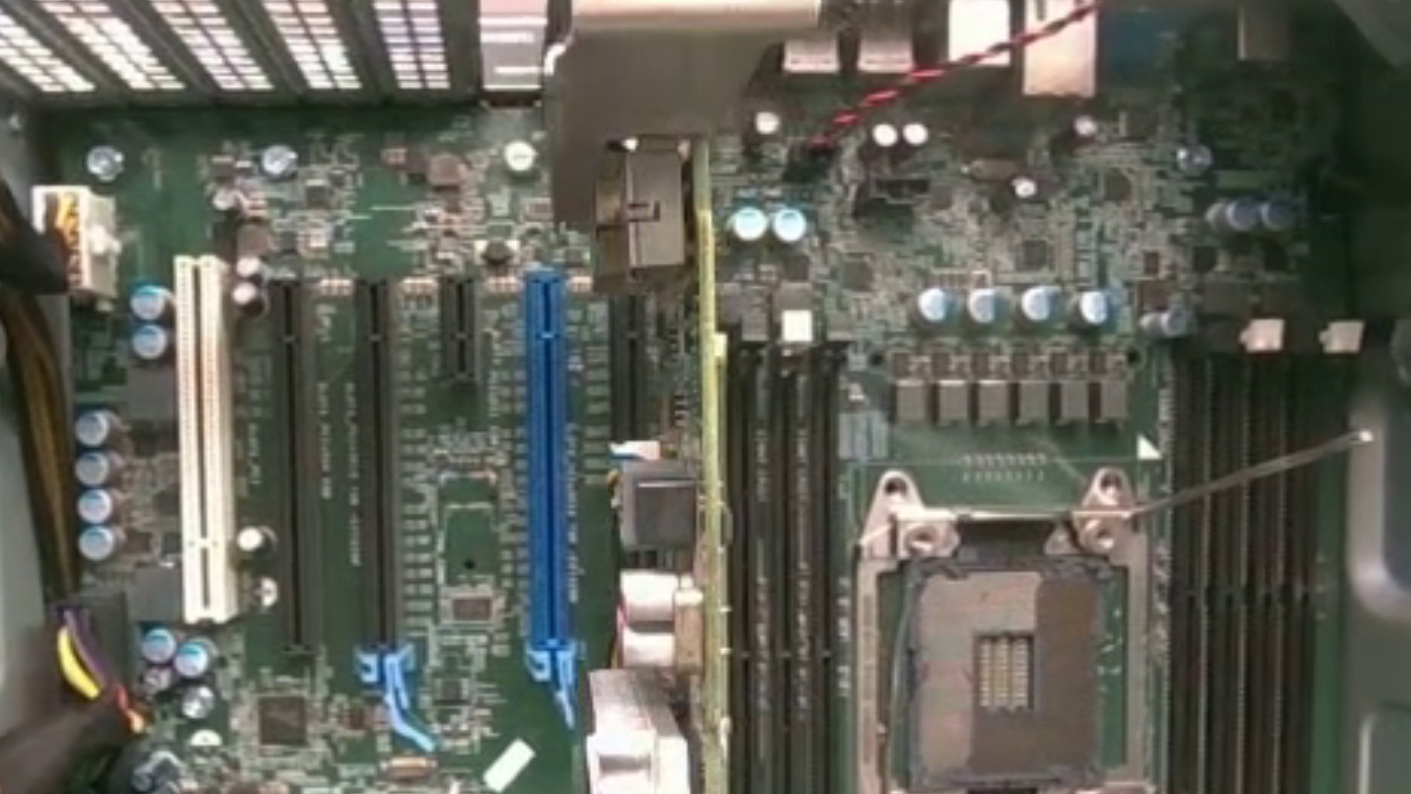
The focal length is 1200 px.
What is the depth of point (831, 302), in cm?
29.9
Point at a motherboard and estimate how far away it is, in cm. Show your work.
Pixel: (390, 460)
Edges: (82, 523), (1334, 538)
Size in the image = sqrt((1334 - 82)**2 + (538 - 523)**2) = 1252 px
True size ~ 31.8 cm
Depth = focal length * true size / size in the image = 1200 * 31.8 / 1252 = 30.5 cm
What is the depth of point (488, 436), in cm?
29.7
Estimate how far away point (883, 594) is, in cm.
30.2
